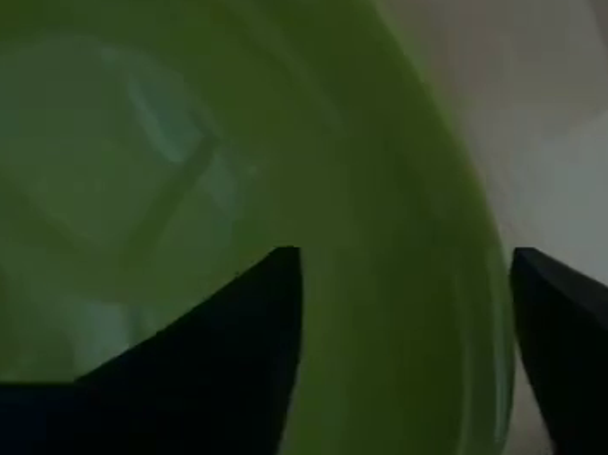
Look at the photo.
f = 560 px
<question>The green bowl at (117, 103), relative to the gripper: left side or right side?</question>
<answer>left</answer>
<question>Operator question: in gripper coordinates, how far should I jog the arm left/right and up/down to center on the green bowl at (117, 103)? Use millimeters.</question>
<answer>left by 69; up by 24</answer>
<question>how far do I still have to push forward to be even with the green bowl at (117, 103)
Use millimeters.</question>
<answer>39</answer>
